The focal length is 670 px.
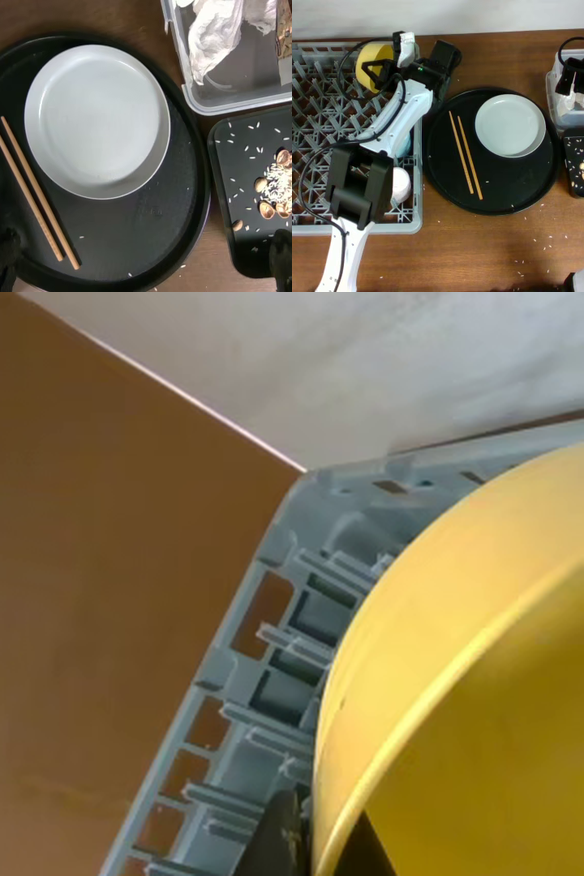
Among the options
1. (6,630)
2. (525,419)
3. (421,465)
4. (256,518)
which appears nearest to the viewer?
(421,465)

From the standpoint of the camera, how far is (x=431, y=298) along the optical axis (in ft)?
1.220

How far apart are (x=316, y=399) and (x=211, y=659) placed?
24.7 cm

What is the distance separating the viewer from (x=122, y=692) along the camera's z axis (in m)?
0.694

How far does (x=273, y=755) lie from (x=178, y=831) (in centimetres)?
8.4

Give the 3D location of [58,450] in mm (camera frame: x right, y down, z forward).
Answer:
(-228, -130, 662)

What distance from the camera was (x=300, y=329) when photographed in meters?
0.472

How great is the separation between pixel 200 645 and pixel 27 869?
27.5cm

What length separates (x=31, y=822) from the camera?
0.662 meters

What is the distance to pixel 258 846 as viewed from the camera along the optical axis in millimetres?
75

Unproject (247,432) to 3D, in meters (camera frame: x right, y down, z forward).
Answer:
(-0.049, -0.167, 0.737)

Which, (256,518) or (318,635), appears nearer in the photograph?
(318,635)

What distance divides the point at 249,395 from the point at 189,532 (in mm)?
166

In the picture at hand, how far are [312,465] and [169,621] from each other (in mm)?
231

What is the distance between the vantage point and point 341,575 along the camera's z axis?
1.600 feet

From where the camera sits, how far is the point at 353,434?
0.607 metres

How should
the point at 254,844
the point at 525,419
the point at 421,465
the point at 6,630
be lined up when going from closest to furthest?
1. the point at 254,844
2. the point at 421,465
3. the point at 525,419
4. the point at 6,630

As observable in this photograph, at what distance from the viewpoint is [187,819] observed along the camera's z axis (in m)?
0.469

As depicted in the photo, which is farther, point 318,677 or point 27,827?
point 27,827

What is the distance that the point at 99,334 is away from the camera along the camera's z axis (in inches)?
25.99

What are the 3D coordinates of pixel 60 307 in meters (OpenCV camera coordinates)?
(-0.218, -0.261, 0.637)

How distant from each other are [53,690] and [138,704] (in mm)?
84

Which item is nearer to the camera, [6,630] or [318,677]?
[318,677]
